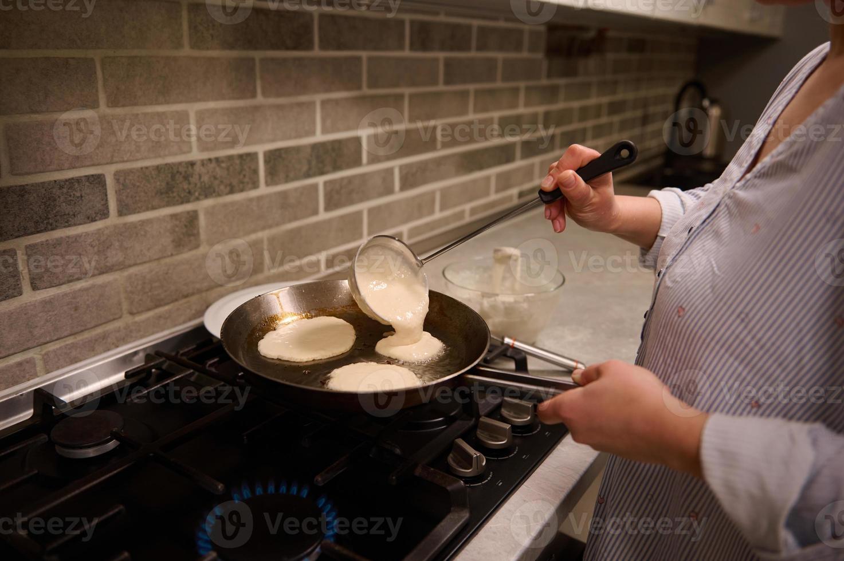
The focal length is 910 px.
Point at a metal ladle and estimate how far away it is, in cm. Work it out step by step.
Position in the image: (417, 264)
Opposite edges: (349, 284), (637, 150)
Size in pixels = sqrt((637 - 349)**2 + (284 - 150)**2) = 318 px
Physical size ~ 32.1 cm
Depth = focal length * physical size / size in pixels = 910 * 32.1 / 318 = 91.9 cm
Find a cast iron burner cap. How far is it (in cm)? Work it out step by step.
Position in the image: (269, 527)
Opposite edges: (206, 529), (331, 522)
Size in pixels = sqrt((331 - 206)**2 + (529 - 522)**2) = 125 px
Physical size ~ 10.2 cm
Depth = focal length * physical size / size in pixels = 910 * 10.2 / 125 = 74.3 cm
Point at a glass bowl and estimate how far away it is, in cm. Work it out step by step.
Position in the image: (506, 295)
Opposite edges: (442, 273), (554, 311)
Size in pixels = sqrt((554 - 442)**2 + (311 - 273)**2) = 118 px
Physical size ~ 14.2 cm
Depth = focal length * physical size / size in pixels = 910 * 14.2 / 118 = 109.5 cm
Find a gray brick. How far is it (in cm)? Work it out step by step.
Position in the image: (94, 140)
Opposite edges: (8, 149), (185, 130)
Size in pixels = sqrt((185 - 8)**2 + (149 - 130)**2) = 178 px
Physical size ~ 17.6 cm
Depth = focal length * physical size / size in pixels = 910 * 17.6 / 178 = 90.0 cm
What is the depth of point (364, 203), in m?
1.265
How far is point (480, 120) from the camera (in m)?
1.481
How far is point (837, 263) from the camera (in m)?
0.700
